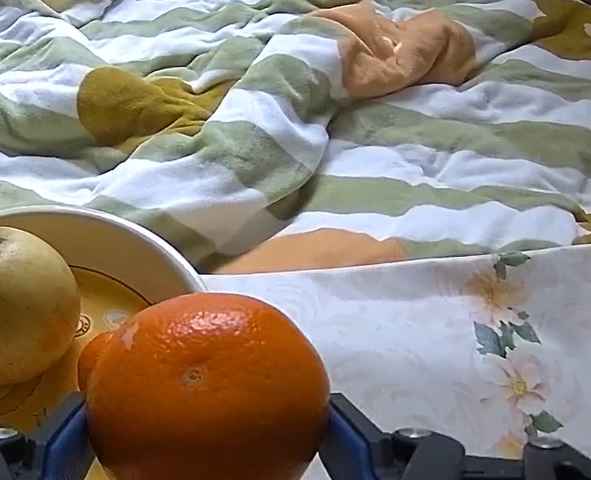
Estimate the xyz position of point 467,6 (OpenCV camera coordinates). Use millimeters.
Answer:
(255, -332, 810)

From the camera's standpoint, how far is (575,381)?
26.8 centimetres

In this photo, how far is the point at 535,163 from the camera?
2.108 ft

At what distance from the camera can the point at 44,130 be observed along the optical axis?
0.62 meters

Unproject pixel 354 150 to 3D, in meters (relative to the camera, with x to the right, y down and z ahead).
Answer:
(0.065, -0.097, 0.661)

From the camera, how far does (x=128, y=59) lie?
29.56 inches

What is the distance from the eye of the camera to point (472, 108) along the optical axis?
27.98 inches

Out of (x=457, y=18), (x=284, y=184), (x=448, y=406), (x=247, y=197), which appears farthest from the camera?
(x=457, y=18)

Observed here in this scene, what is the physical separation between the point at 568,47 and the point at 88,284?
31.19 inches

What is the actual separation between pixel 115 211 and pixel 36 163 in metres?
0.18

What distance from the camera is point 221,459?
4.24 inches

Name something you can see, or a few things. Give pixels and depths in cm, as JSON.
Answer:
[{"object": "plate", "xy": [130, 232], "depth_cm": 27.5}, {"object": "floral cloth", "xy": [481, 347], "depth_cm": 28.2}]

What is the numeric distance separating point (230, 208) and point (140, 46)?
38.5cm

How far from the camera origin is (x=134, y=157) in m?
0.57

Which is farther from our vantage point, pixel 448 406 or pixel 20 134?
pixel 20 134

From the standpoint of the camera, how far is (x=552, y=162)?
64.2 cm

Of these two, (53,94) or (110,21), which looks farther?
(110,21)

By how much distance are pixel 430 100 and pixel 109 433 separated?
674mm
